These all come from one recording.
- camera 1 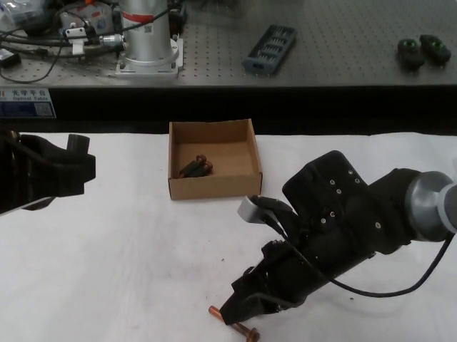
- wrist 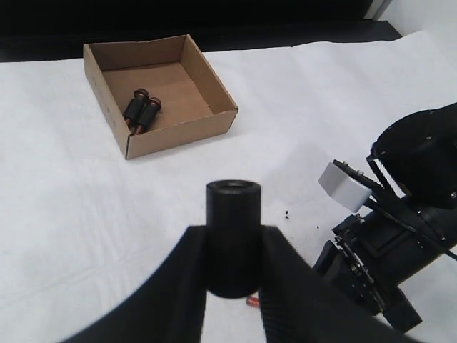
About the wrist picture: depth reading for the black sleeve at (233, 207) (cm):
10.6
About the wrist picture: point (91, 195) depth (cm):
38.2
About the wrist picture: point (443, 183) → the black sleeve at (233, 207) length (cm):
20.9
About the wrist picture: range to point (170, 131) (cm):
41.2
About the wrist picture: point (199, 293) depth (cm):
9.7
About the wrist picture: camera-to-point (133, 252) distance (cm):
36.2
